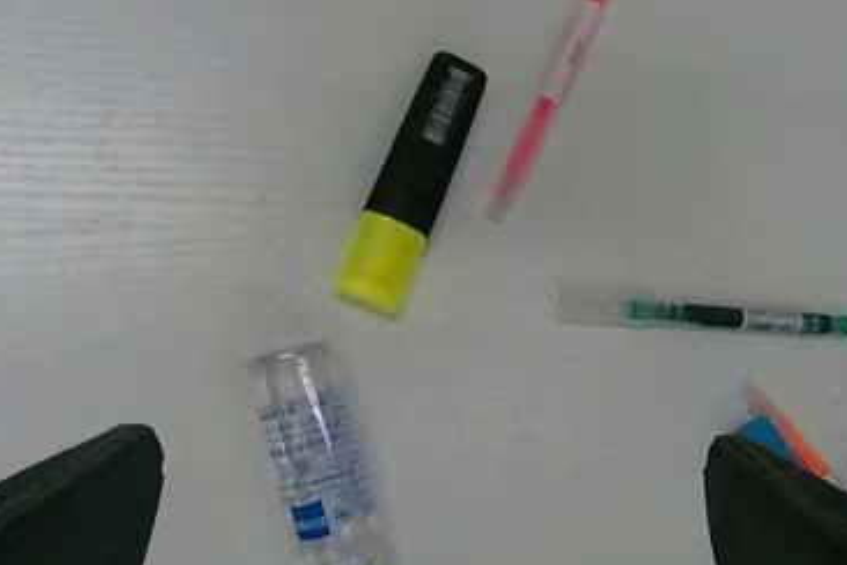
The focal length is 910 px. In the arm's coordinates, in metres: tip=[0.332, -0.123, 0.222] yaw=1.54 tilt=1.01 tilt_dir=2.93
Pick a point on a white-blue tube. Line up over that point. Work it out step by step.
White-blue tube: pixel (322, 489)
Where the gripper would land: (302, 441)
Gap right in the image ≈ 0.008 m
Gap up in the image ≈ -0.017 m
Image right, in the arm's axes = (cos(yaw), sin(yaw)) = (cos(1.54), sin(1.54)) = (0.031, 1.000)
Image up, in the arm's axes = (-sin(yaw), cos(yaw)) = (-1.000, 0.031)
Move = gap right × image right + gap up × image up = 0.008 × (0.031, 1.000) + (-0.017) × (-1.000, 0.031) = (0.017, 0.007) m
New position = tip + move = (0.332, -0.123) + (0.017, 0.007) = (0.349, -0.116) m
Distance to move = √(0.017² + 0.007²) = 0.018 m
Already lined up (within 0.02 m)? 0.018 < 0.02, so yes
